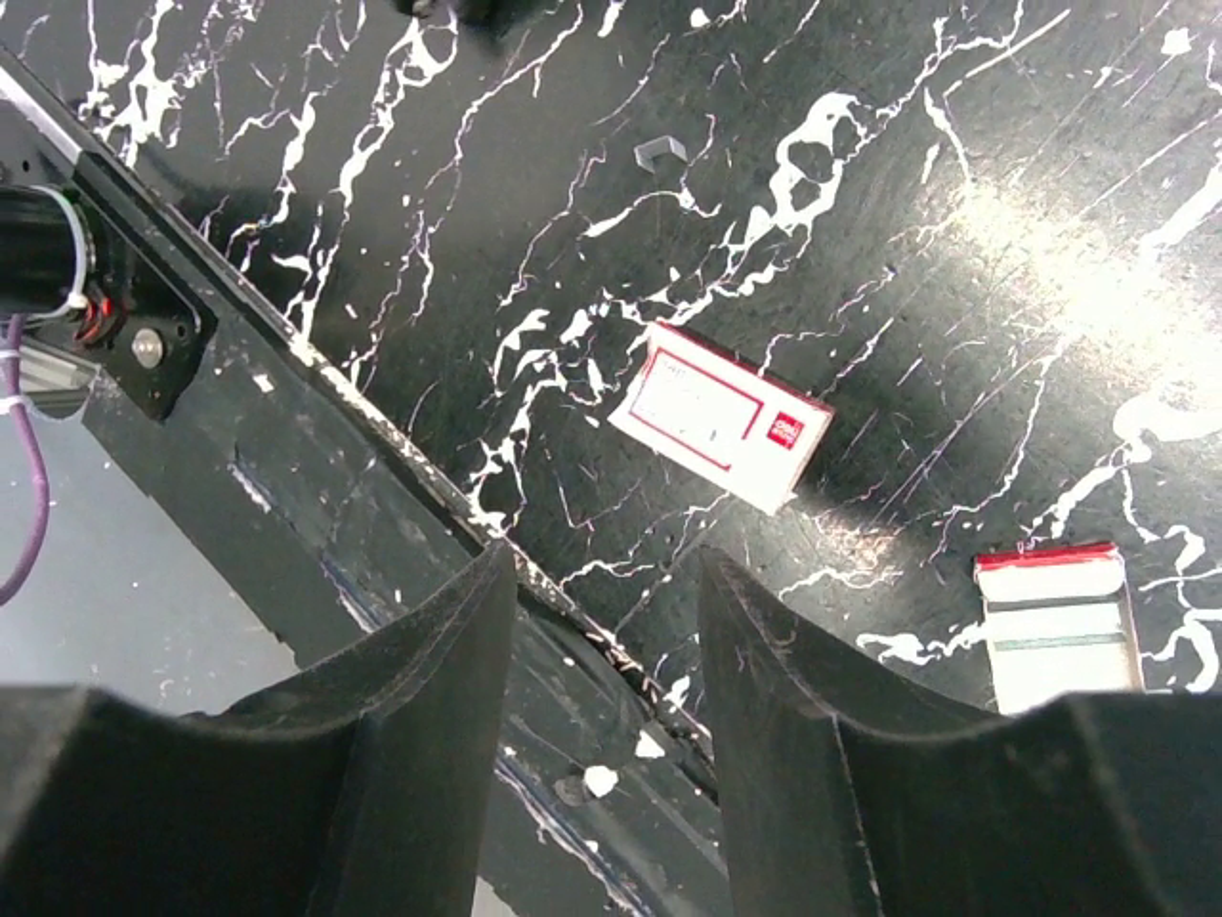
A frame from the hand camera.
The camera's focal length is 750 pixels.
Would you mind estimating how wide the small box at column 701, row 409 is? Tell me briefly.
Probably around 3.8 cm.

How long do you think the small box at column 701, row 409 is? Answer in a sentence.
My estimate is 6.5 cm.

